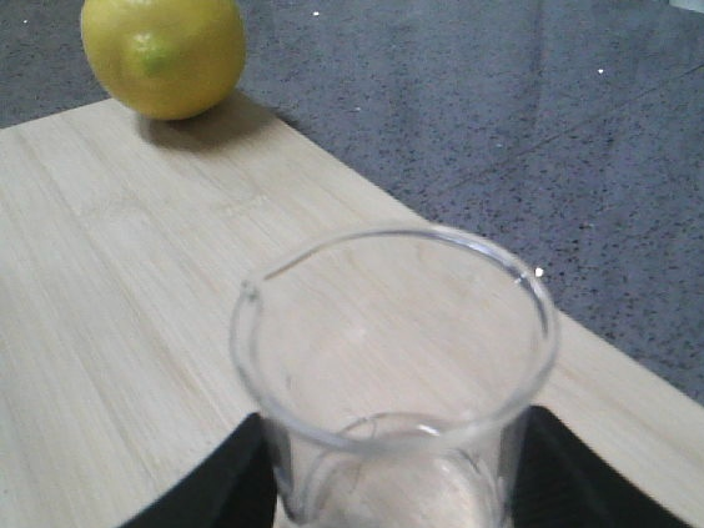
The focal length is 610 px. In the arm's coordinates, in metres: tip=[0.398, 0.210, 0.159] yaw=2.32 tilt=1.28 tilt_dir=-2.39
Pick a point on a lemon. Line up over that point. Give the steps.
Lemon: pixel (167, 56)
Where the gripper would land: (409, 488)
Error right in the image ≈ -0.085 m
Error up in the image ≈ 0.171 m
Image right, in the arm's axes = (cos(yaw), sin(yaw)) = (cos(2.32), sin(2.32)) = (-0.681, 0.732)
Image up, in the arm's axes = (-sin(yaw), cos(yaw)) = (-0.732, -0.681)
Move = error right * image right + error up * image up = -0.085 * (-0.681, 0.732) + 0.171 * (-0.732, -0.681) = (-0.067, -0.179) m
New position = tip + move = (0.398, 0.210) + (-0.067, -0.179) = (0.331, 0.031) m
Length of the move = sqrt((-0.067)^2 + (-0.179)^2) = 0.191 m
Lined up before the move (within 0.02 m)? 0.191 >= 0.02, so no
